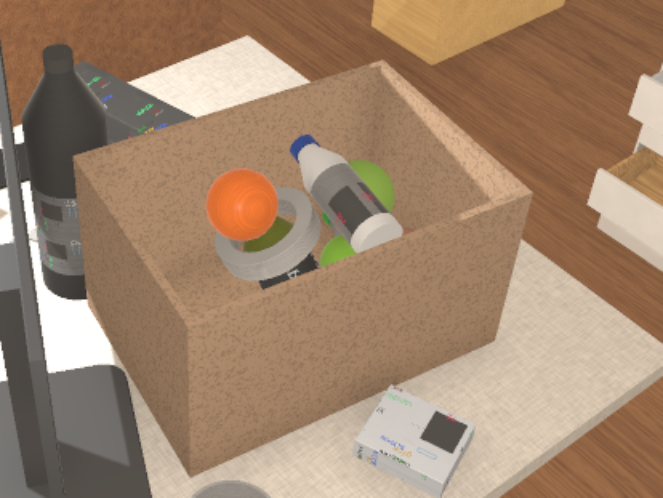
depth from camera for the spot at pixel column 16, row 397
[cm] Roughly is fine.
Roughly 95 cm
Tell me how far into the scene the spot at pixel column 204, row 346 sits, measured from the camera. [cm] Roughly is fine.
Roughly 96 cm
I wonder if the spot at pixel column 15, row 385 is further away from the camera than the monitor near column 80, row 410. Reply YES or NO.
NO
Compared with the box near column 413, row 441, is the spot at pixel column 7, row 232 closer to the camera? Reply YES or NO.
NO
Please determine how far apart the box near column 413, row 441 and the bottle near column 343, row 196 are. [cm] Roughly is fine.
Roughly 25 cm
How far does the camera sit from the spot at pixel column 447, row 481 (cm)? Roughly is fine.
Roughly 109 cm
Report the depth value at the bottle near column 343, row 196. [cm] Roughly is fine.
Roughly 109 cm
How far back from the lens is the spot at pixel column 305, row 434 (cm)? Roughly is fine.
Roughly 113 cm
